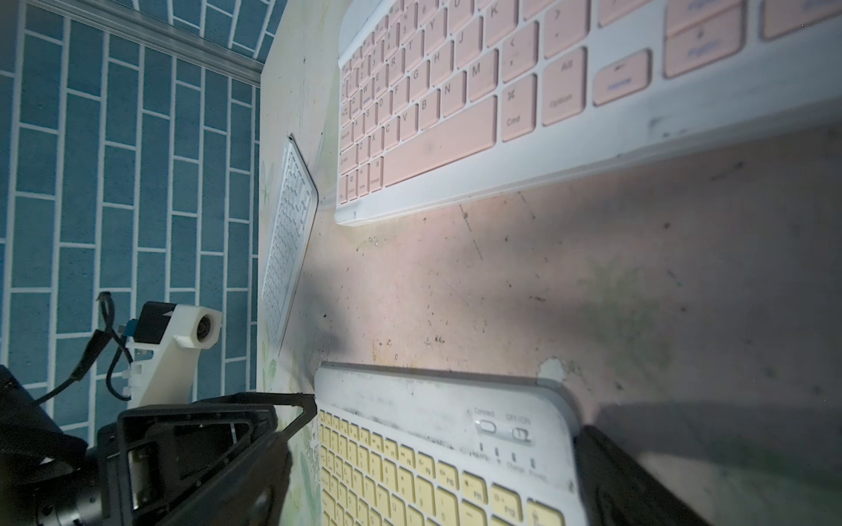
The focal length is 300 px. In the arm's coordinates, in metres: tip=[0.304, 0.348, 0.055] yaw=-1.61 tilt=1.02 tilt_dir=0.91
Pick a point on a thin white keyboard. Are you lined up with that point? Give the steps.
Thin white keyboard: at (501, 95)
Where the gripper would land if it went straight down: (506, 410)
Error right in the picture ≈ 0.005 m
Error up in the picture ≈ 0.116 m
Picture right, in the arm's axes = (cos(yaw), sin(yaw)) = (cos(-1.61), sin(-1.61)) = (-0.039, -0.999)
Picture up, in the arm's axes = (-sin(yaw), cos(yaw)) = (0.999, -0.039)
Move = error right · picture right + error up · picture up = 0.005 · (-0.039, -0.999) + 0.116 · (0.999, -0.039) = (0.116, -0.010) m
Goal = tip + move = (0.304, 0.348) + (0.116, -0.010) = (0.420, 0.338) m
Distance to move = √(0.116² + (-0.010)²) = 0.116 m
Lined up (within 0.02 m)? 0.116 ≥ 0.02, so no
